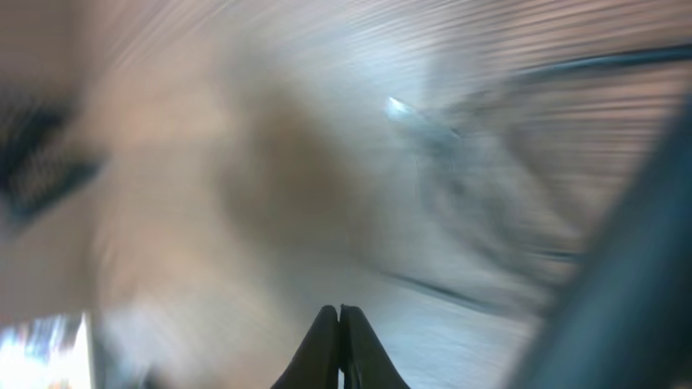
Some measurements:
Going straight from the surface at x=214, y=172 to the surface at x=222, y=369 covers 7.8 inches.
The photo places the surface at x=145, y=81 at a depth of 17.9 inches.
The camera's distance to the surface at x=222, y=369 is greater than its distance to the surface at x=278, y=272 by 3.4 inches.
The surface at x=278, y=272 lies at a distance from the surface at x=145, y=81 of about 13.7 inches.
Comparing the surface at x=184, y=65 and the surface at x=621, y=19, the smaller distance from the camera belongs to the surface at x=621, y=19.
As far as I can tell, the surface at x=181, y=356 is 17.1 inches from the camera.
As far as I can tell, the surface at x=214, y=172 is 13.0 inches from the camera.
